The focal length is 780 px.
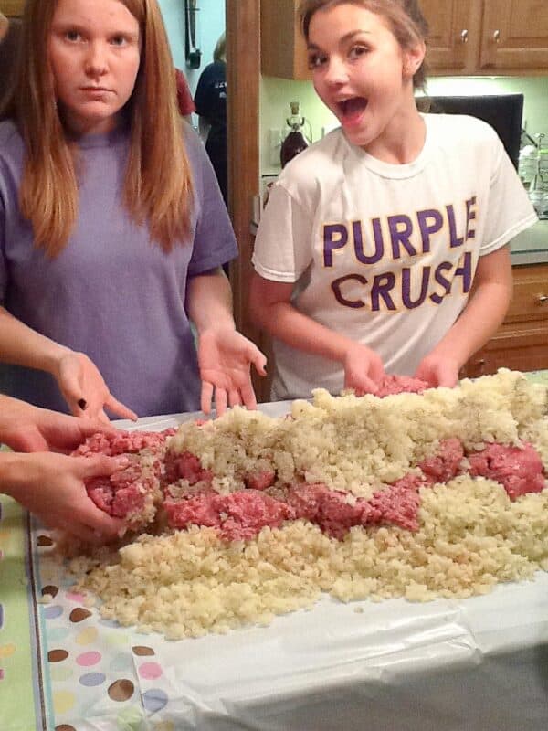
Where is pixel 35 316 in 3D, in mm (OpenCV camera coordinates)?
(-355, -73, 1163)

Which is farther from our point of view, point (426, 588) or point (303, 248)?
point (303, 248)

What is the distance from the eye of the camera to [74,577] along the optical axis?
0.72 m

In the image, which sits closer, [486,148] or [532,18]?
[486,148]

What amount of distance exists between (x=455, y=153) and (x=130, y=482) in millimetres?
781

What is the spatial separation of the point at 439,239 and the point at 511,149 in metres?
1.45

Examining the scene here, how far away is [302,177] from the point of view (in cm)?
117

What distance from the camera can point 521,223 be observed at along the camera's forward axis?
4.24ft

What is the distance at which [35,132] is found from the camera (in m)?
1.08

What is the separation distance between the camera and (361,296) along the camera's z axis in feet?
3.98

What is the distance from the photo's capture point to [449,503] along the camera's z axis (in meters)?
0.75

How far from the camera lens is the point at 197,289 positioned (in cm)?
126

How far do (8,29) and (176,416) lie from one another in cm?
67

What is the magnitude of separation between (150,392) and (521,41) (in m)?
1.75

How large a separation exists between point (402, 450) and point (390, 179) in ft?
1.78

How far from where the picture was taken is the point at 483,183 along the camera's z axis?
1.25 m

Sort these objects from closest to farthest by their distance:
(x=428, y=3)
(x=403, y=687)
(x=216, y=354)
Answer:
(x=403, y=687)
(x=216, y=354)
(x=428, y=3)

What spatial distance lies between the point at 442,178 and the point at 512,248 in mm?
1130

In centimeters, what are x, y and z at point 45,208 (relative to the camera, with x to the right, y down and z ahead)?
(-31, -21, 107)

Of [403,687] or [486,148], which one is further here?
[486,148]

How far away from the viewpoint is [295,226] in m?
1.18

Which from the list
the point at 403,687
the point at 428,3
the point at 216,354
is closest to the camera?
the point at 403,687

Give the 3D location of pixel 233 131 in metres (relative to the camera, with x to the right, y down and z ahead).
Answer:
(-0.12, -0.67, 2.24)
